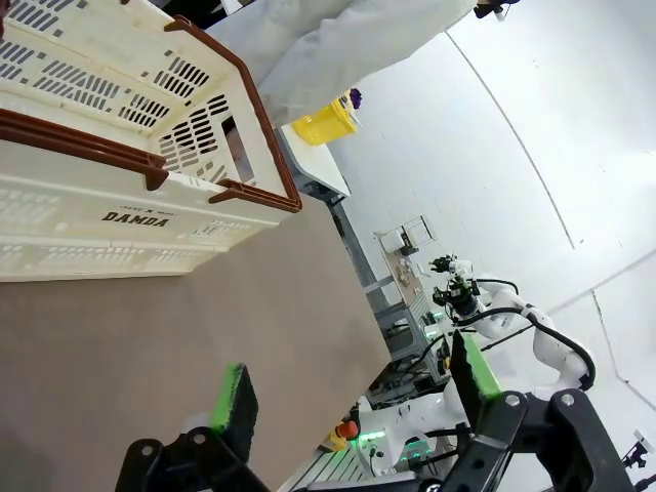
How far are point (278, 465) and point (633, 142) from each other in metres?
5.337

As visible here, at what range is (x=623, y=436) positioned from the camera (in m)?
2.635

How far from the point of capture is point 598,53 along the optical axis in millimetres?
3559

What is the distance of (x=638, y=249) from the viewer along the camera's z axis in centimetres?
357.1

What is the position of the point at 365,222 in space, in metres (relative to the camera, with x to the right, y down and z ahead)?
(0.496, -0.393, 4.995)

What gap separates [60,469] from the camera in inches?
8.80

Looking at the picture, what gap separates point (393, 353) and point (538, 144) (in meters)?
3.284

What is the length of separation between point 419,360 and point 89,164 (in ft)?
8.974

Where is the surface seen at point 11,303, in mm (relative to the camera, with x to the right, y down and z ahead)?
(-295, 48, 253)

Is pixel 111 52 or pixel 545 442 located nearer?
pixel 545 442

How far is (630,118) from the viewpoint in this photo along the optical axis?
348.6 cm

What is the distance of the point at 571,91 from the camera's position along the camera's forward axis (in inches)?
149.70

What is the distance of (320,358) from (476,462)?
0.725m

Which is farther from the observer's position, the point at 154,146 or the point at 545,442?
the point at 154,146

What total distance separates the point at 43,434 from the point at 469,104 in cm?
506.5

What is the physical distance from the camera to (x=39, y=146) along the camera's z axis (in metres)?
0.146

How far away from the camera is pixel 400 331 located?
3.062 m

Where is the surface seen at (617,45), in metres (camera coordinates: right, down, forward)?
(3.991, -2.852, 3.404)

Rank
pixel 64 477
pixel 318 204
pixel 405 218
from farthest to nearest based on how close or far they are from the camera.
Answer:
pixel 405 218, pixel 318 204, pixel 64 477

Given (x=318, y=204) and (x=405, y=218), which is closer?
(x=318, y=204)

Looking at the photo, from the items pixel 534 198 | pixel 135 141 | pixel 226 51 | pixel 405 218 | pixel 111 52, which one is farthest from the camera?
pixel 405 218

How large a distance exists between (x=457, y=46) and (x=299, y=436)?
519.1cm

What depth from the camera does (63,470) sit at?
22.5 cm
